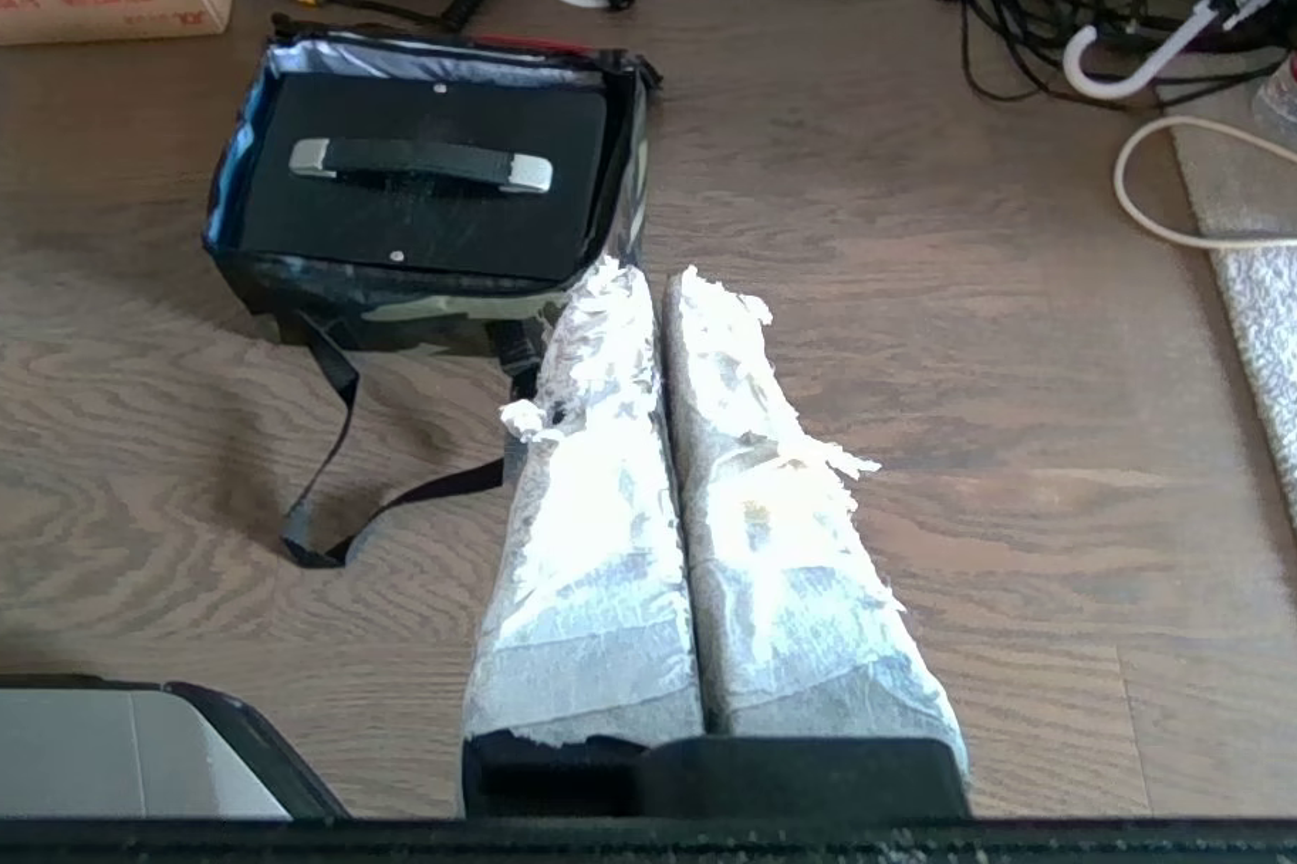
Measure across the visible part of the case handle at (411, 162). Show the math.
Physical span ~ 20.0 cm
Opposite edges: (291, 153), (551, 173)
Apparent span = sqrt((551 - 291)**2 + (173 - 153)**2) = 261 px
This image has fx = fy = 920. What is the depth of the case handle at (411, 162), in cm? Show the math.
Depth = focal length * physical span / apparent span = 920 * 20.0 / 261 = 70.5 cm
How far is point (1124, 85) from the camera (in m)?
0.819
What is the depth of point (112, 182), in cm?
88.4
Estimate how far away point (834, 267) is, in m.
0.794
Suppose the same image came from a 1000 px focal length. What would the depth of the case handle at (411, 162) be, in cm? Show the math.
Depth = focal length * physical span / apparent span = 1000 * 20.0 / 261 = 76.6 cm
